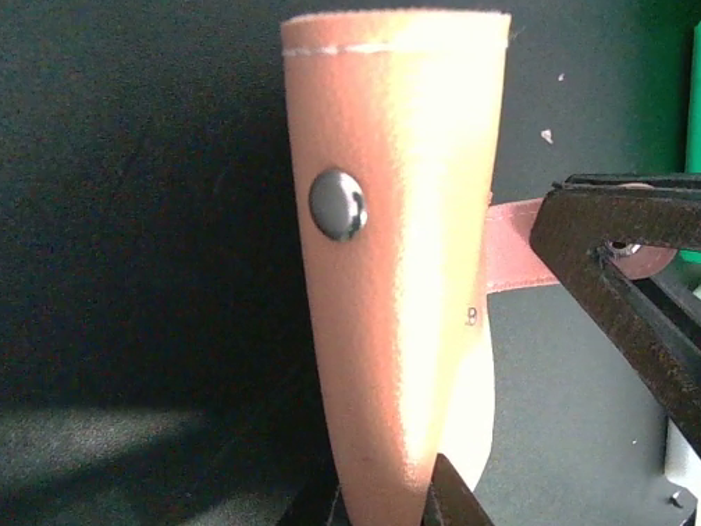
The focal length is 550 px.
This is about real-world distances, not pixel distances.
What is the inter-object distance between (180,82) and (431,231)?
48 mm

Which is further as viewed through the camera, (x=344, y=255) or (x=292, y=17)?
(x=292, y=17)

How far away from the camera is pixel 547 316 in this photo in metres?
0.169

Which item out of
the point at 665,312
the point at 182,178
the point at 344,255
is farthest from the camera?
the point at 665,312

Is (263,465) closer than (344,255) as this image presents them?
No

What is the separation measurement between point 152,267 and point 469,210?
0.049 meters

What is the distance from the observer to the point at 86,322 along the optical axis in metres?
0.080

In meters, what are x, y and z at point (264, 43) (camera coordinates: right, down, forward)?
(-0.014, -0.036, 0.094)

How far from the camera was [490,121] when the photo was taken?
0.208 feet

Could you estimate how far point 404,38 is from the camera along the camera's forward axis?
55 millimetres

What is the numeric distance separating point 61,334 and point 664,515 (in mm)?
323

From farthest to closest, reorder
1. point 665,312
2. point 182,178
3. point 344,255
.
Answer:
point 665,312 → point 182,178 → point 344,255

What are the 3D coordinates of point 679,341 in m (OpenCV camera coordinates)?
(0.070, 0.017, 0.111)

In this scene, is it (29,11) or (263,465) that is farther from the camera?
(263,465)

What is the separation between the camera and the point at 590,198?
0.109 meters

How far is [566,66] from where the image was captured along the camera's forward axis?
159 millimetres

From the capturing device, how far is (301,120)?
0.061 meters

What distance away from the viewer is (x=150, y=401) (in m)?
0.087

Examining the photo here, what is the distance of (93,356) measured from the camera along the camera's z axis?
8.1 cm

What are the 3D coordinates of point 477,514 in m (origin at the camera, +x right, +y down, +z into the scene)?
(0.016, 0.031, 0.066)

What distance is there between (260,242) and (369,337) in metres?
0.039

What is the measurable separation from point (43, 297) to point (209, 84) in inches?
1.57
